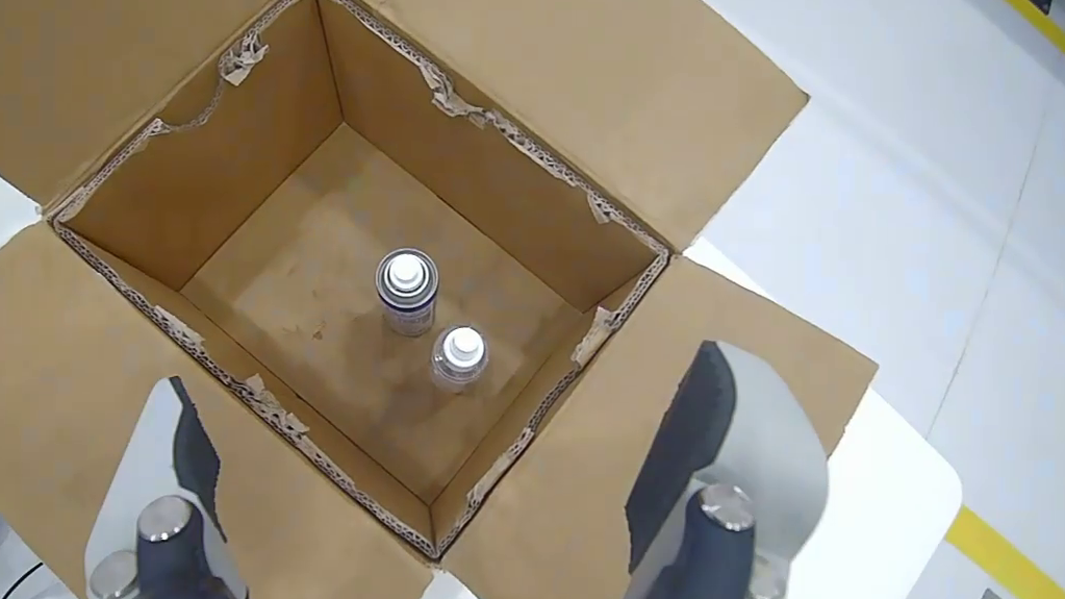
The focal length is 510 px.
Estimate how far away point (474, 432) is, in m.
0.434
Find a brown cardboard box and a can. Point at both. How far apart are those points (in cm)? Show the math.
Brown cardboard box: at (224, 126), depth ≈ 35.7 cm
Can: at (404, 279), depth ≈ 33.9 cm
Difference across the image ≈ 17.4 cm
Depth difference = 35.7 - 33.9 = 1.8 cm
Total distance = sqrt(difference across the image^2 + depth difference^2) = sqrt(17.4^2 + 1.8^2) = 17.5 cm
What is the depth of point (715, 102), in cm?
30.1
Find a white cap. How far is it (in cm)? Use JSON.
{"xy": [464, 348], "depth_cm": 32.6}
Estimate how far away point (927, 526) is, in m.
0.454
